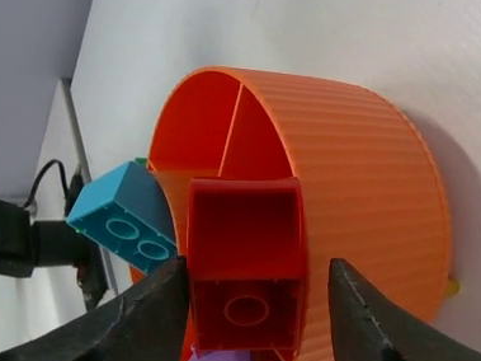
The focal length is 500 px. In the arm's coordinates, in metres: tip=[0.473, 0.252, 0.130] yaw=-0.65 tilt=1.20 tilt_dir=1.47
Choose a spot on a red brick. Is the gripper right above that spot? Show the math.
Red brick: pixel (246, 259)
Where the gripper would land: (257, 266)
Error right in the picture ≈ 0.002 m
Error up in the picture ≈ 0.002 m
Picture right, in the arm's axes = (cos(yaw), sin(yaw)) = (cos(-0.65), sin(-0.65)) = (0.796, -0.605)
Picture up, in the arm's axes = (-sin(yaw), cos(yaw)) = (0.605, 0.796)
Move = error right * picture right + error up * picture up = 0.002 * (0.796, -0.605) + 0.002 * (0.605, 0.796) = (0.003, 0.000) m
New position = tip + move = (0.473, 0.252) + (0.003, 0.000) = (0.476, 0.252) m
Length of the move = sqrt(0.003^2 + 0.000^2) = 0.003 m
Lined up (within 0.02 m)? 0.003 < 0.02, so yes
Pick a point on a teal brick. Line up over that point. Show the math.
Teal brick: pixel (127, 226)
Where the gripper would land: (257, 266)
Error right in the picture ≈ -0.069 m
Error up in the picture ≈ 0.012 m
Picture right, in the arm's axes = (cos(yaw), sin(yaw)) = (cos(-0.65), sin(-0.65)) = (0.796, -0.605)
Picture up, in the arm's axes = (-sin(yaw), cos(yaw)) = (0.605, 0.796)
Move = error right * picture right + error up * picture up = -0.069 * (0.796, -0.605) + 0.012 * (0.605, 0.796) = (-0.048, 0.051) m
New position = tip + move = (0.473, 0.252) + (-0.048, 0.051) = (0.425, 0.303) m
Length of the move = sqrt((-0.048)^2 + 0.051^2) = 0.070 m
Already lined up (within 0.02 m)? 0.070 >= 0.02, so no
